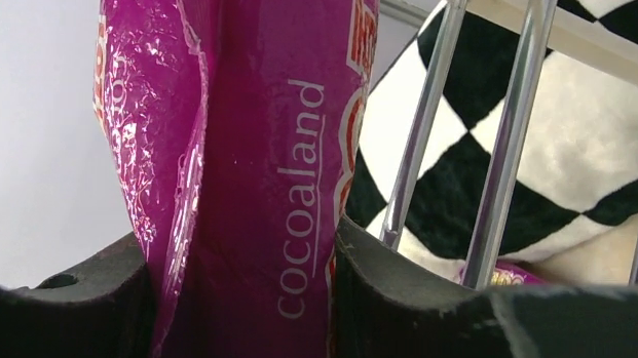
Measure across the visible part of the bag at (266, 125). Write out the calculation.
True size: about 5.4 cm
Edge pixels: (102, 125), (359, 125)
Size in the image = 359 - 102 = 257 px
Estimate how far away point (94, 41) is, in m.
0.78
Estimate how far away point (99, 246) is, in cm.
80.0
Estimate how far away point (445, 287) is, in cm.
6.8
